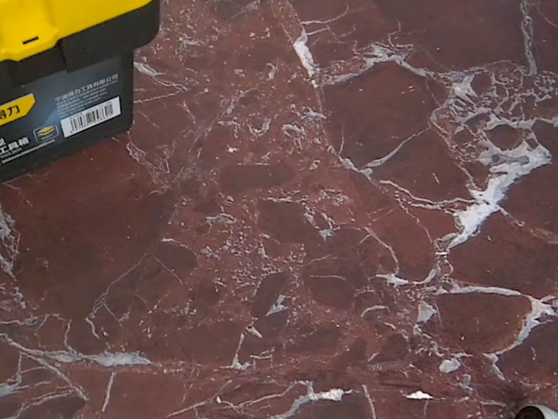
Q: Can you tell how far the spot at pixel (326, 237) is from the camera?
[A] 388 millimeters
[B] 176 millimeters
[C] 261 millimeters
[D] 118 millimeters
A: [A] 388 millimeters
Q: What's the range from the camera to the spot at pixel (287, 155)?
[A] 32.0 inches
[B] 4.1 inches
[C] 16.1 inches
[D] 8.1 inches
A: [C] 16.1 inches
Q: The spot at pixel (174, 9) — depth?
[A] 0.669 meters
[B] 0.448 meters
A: [B] 0.448 meters
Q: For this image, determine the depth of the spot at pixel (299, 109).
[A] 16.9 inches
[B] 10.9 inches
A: [A] 16.9 inches
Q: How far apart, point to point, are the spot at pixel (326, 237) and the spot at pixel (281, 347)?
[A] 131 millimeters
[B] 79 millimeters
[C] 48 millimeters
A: [B] 79 millimeters
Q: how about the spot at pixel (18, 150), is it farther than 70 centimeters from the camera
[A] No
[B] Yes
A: [A] No
